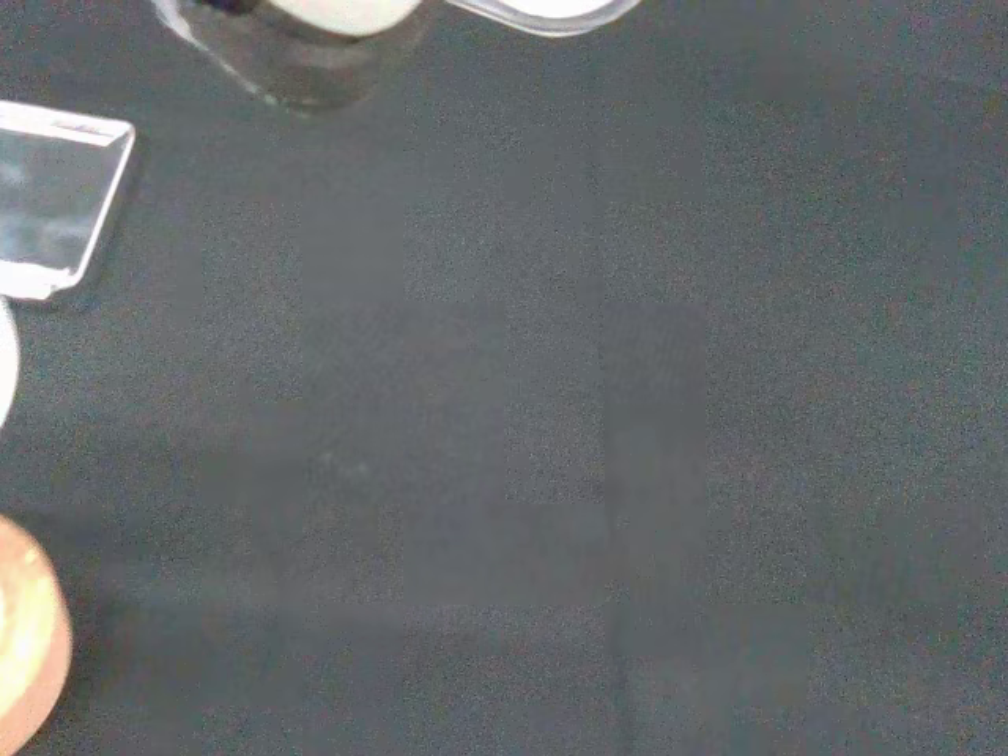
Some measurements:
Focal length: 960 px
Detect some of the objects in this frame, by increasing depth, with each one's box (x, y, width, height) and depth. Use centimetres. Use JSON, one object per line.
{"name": "orange round object", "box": [0, 517, 72, 239], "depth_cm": 27.5}
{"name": "clear plastic container", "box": [0, 102, 135, 197], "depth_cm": 41.7}

